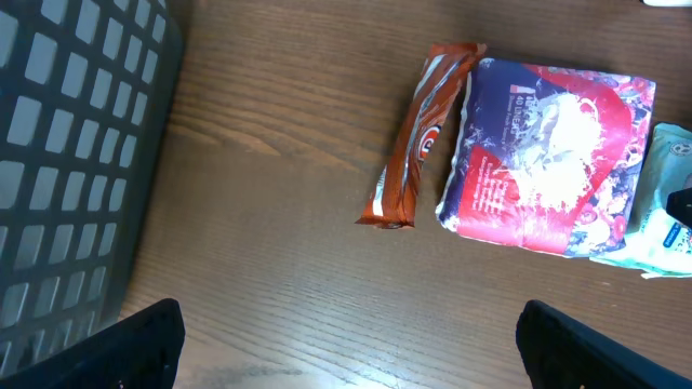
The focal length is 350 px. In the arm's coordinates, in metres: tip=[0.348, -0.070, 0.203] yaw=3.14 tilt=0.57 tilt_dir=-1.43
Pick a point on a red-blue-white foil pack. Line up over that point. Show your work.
Red-blue-white foil pack: pixel (539, 196)
Where the gripper would land: (368, 261)
Offset right in the image: about 0.118 m
Offset up in the image: about 0.051 m
Image right, in the arm's axes = (cos(yaw), sin(yaw)) = (cos(3.14), sin(3.14)) = (-1.000, 0.002)
Image up, in the arm's axes = (-sin(yaw), cos(yaw)) = (-0.002, -1.000)
Move = offset right * image right + offset up * image up = 0.118 * (-1.000, 0.002) + 0.051 * (-0.002, -1.000) = (-0.118, -0.051) m
New position = tip + move = (0.348, -0.070) + (-0.118, -0.051) = (0.230, -0.121) m
Distance to move = sqrt((-0.118)^2 + (-0.051)^2) = 0.129 m
Lined up before moving (within 0.02 m)? 0.129 >= 0.02, so no
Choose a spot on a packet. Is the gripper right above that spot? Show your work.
Packet: pixel (390, 210)
Where the gripper would land: (368, 261)
Offset right in the image: about 0.018 m
Offset up in the image: about 0.042 m
Image right, in the arm's axes = (cos(yaw), sin(yaw)) = (cos(3.14), sin(3.14)) = (-1.000, 0.002)
Image up, in the arm's axes = (-sin(yaw), cos(yaw)) = (-0.002, -1.000)
Move = offset right * image right + offset up * image up = 0.018 * (-1.000, 0.002) + 0.042 * (-0.002, -1.000) = (-0.018, -0.042) m
New position = tip + move = (0.348, -0.070) + (-0.018, -0.042) = (0.330, -0.112) m
Distance to move = sqrt((-0.018)^2 + (-0.042)^2) = 0.046 m
Lined up (within 0.02 m)? 0.046 >= 0.02, so no
